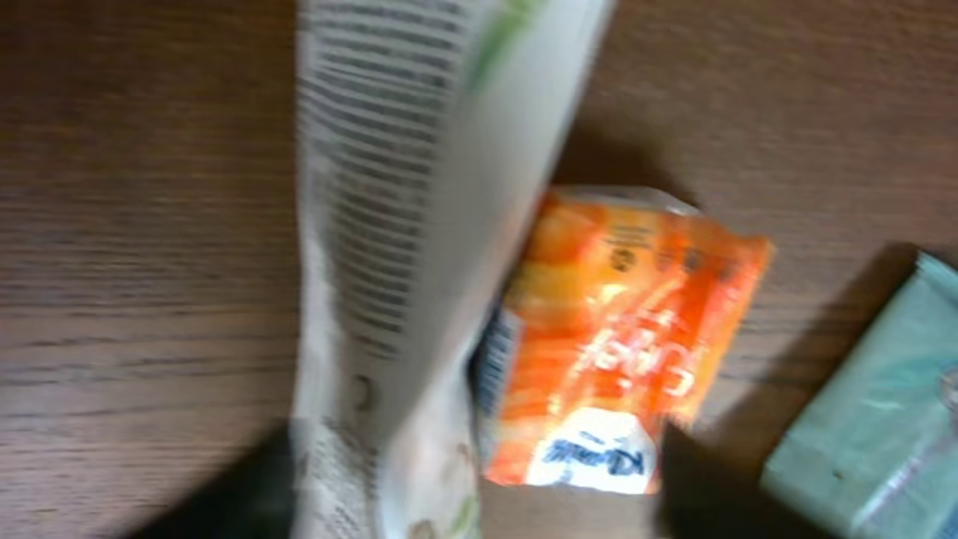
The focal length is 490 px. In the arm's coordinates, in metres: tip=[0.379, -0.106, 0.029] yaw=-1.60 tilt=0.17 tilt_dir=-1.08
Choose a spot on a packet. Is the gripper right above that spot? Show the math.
Packet: at (636, 277)
Spot straight below the gripper: (469, 413)
Offset right in the image: about 0.031 m
Offset up in the image: about 0.032 m
Image right, in the arm's axes = (cos(yaw), sin(yaw)) = (cos(-1.60), sin(-1.60)) = (-0.029, -1.000)
Image up, in the arm's axes = (-sin(yaw), cos(yaw)) = (1.000, -0.029)
Move = offset right * image right + offset up * image up = 0.031 * (-0.029, -1.000) + 0.032 * (1.000, -0.029) = (0.031, -0.032) m
Goal = tip + move = (0.379, -0.106) + (0.031, -0.032) = (0.410, -0.138) m
Distance to move = sqrt(0.031^2 + (-0.032)^2) = 0.045 m
Lined up (within 0.02 m)? 0.045 >= 0.02, so no
